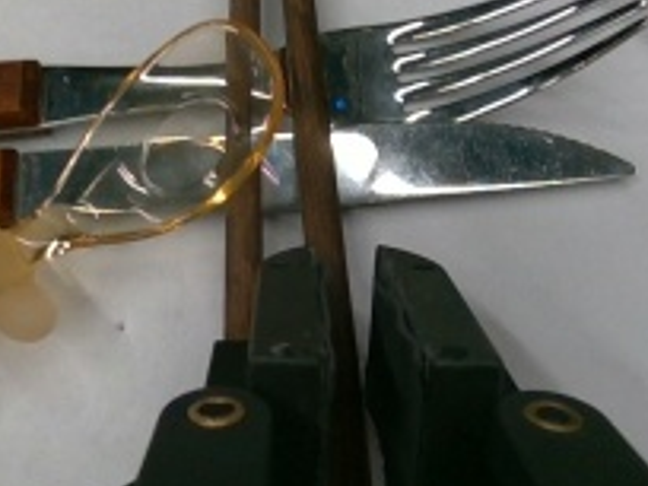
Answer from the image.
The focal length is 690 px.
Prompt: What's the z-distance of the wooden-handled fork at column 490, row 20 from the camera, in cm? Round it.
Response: 13 centimetres

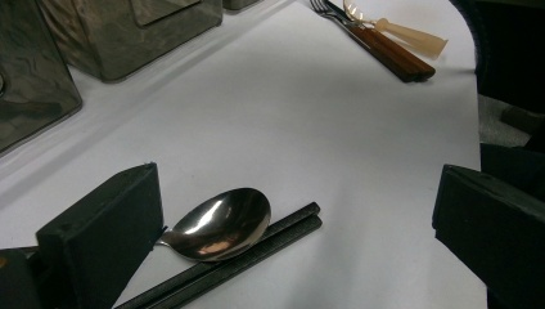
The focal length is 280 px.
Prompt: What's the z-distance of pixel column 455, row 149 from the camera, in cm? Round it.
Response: 21 centimetres

